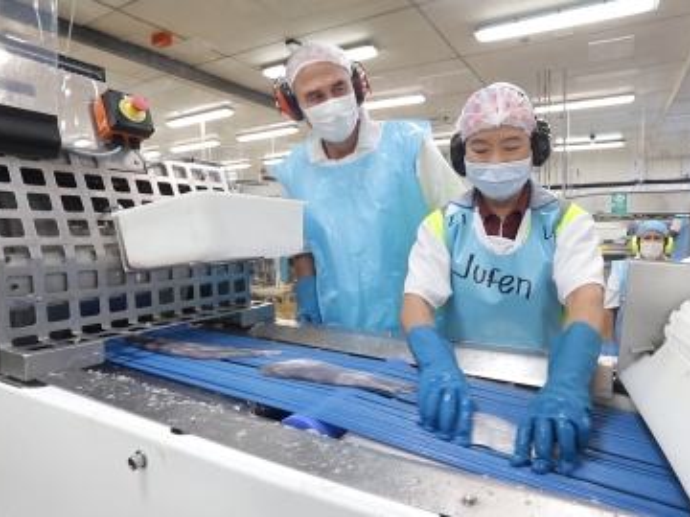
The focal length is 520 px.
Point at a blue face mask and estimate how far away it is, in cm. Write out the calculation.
Position in the image: (499, 177)
Endpoints: (468, 179), (531, 173)
Span in pixels = sqrt((531 - 468)^2 + (179 - 173)^2) = 63 px
True span ≈ 15.6 cm
Depth = focal length * true span / span in pixels = 520 * 15.6 / 63 = 128.8 cm
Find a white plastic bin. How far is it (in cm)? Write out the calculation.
Position in the image: (209, 230)
Endpoints: (117, 236), (301, 223)
Span in pixels = sqrt((301 - 117)^2 + (236 - 223)^2) = 184 px
True span ≈ 33.9 cm
Depth = focal length * true span / span in pixels = 520 * 33.9 / 184 = 95.8 cm
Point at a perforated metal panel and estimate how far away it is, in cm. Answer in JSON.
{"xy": [87, 255], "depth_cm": 101.8}
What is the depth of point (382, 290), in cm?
158.8
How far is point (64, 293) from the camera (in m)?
0.968
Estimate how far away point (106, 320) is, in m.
1.029
